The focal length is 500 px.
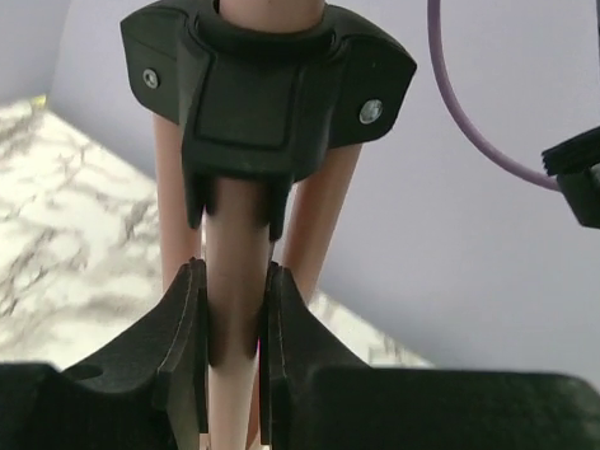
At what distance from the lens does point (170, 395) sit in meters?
0.065

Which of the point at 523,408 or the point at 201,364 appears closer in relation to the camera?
the point at 523,408

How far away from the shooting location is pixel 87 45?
1.985 ft

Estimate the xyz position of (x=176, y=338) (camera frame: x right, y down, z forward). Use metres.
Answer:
(-0.022, 0.021, 0.089)

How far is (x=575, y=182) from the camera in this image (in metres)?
0.180

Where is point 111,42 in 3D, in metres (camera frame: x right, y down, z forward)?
(-0.234, -0.226, 0.595)

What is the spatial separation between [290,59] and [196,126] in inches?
0.87

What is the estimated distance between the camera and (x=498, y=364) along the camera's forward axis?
23.64 inches

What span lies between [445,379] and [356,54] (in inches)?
3.25

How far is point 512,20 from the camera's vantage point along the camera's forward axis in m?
0.475

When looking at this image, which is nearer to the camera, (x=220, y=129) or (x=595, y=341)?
(x=220, y=129)

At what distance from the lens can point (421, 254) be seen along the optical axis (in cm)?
58.0

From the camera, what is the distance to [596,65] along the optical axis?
46.8 centimetres

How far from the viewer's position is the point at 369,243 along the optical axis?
1.942ft

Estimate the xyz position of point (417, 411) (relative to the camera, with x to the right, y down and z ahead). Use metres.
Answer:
(0.008, 0.012, 0.033)

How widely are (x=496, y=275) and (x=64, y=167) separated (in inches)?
19.45

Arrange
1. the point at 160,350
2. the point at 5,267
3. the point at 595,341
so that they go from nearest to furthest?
the point at 160,350, the point at 5,267, the point at 595,341

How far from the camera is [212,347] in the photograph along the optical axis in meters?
0.118

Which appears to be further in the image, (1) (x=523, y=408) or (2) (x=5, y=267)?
(2) (x=5, y=267)

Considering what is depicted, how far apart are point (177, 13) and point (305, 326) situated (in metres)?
0.068

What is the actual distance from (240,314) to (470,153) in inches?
18.17

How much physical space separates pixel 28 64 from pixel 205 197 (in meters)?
0.617

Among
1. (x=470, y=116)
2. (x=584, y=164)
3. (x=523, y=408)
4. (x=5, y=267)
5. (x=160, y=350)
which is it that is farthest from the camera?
(x=470, y=116)
